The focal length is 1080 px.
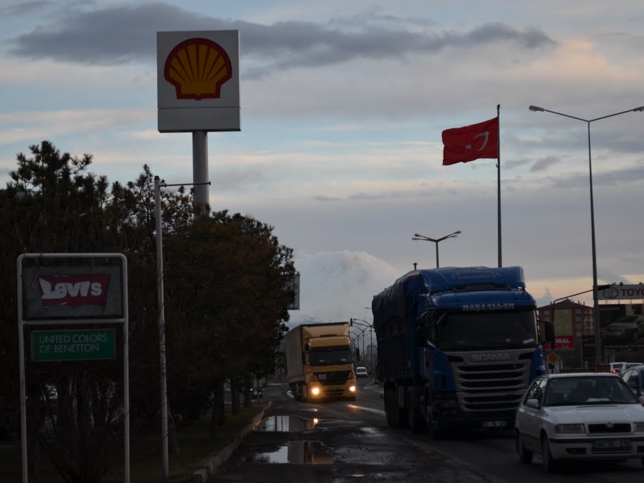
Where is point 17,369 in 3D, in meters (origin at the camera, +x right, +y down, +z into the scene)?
(-4.32, 1.81, 15.34)

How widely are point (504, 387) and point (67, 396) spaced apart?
40.7ft

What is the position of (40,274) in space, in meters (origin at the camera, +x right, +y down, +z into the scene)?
(-3.89, 0.46, 14.95)

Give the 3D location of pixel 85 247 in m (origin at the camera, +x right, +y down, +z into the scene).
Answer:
(-3.66, 0.09, 16.73)

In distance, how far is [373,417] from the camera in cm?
4162

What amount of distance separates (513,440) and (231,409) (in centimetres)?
3258

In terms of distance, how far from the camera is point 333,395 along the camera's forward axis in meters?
60.4

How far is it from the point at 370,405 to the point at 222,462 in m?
33.4

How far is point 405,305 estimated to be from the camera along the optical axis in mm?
29104

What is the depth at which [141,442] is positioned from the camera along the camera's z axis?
29.1 m

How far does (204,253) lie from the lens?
82.7 ft

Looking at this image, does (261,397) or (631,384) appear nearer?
(631,384)

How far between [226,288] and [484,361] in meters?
6.30

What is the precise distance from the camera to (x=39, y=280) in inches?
588

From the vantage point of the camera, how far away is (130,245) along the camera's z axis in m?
19.2

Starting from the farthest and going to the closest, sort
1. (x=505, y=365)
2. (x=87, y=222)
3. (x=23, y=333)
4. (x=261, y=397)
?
1. (x=261, y=397)
2. (x=505, y=365)
3. (x=87, y=222)
4. (x=23, y=333)

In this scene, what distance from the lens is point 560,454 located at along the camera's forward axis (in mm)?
16631

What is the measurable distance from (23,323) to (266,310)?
53.1 ft

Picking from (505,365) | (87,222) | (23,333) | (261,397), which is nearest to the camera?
(23,333)

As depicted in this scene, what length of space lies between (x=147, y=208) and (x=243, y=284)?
3.08m

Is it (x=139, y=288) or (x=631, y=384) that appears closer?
(x=139, y=288)

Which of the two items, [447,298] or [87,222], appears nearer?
[87,222]

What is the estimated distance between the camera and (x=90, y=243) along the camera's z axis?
656 inches
